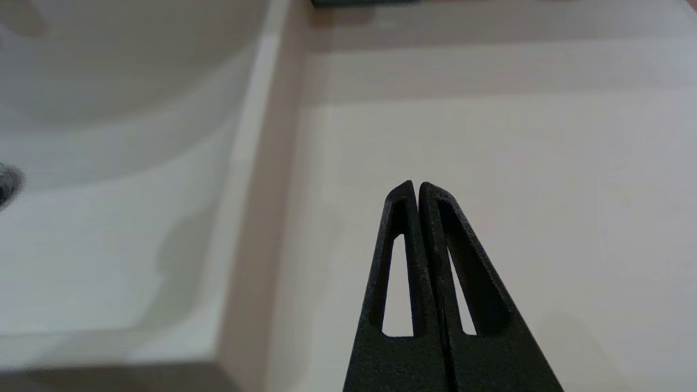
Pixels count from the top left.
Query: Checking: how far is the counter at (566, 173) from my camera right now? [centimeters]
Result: 30.4
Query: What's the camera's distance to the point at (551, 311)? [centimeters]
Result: 24.0
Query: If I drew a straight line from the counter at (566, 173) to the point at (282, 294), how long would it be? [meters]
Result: 0.210
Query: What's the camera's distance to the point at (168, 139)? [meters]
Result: 0.428
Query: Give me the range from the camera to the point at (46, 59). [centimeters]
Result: 44.0
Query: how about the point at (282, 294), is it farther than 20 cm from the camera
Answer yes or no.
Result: Yes
